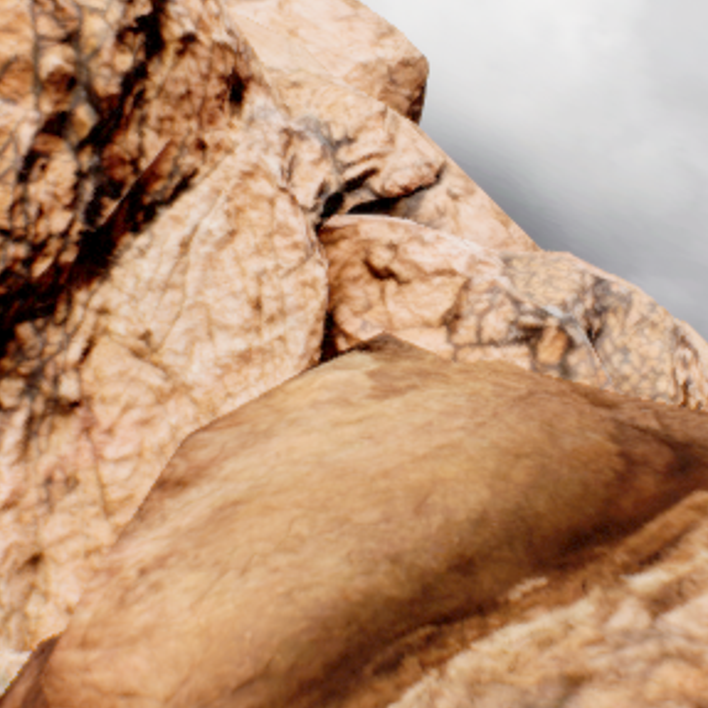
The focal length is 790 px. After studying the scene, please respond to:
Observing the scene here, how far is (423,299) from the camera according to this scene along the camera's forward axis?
34.9 metres

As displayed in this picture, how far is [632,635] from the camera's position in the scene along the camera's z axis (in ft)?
11.8

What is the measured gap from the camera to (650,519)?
4.62 metres

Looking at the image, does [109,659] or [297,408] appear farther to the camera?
[297,408]

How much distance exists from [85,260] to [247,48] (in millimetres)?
12058

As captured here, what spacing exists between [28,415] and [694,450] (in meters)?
22.5

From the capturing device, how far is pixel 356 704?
324 cm

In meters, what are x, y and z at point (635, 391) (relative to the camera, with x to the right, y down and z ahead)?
(13.44, 1.65, 36.62)

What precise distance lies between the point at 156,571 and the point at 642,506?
2.71 meters

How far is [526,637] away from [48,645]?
611cm

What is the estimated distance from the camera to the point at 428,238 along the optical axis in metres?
35.6

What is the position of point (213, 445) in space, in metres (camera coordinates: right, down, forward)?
(-0.79, 0.49, 5.00)

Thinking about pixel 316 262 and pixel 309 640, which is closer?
pixel 309 640

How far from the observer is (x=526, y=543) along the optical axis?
13.4ft

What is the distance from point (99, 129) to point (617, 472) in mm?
23591

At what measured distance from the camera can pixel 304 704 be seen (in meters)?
3.25

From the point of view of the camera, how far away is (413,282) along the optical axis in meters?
35.0

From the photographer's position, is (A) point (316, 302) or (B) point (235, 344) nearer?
(B) point (235, 344)

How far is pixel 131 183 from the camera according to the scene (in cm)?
2671

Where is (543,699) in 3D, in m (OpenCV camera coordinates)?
(0.76, 1.31, 3.23)

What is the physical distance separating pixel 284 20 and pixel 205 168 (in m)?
41.5

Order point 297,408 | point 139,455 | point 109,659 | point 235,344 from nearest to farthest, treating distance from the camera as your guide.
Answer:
point 109,659 → point 297,408 → point 139,455 → point 235,344

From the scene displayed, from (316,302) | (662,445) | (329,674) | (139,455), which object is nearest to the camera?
(329,674)
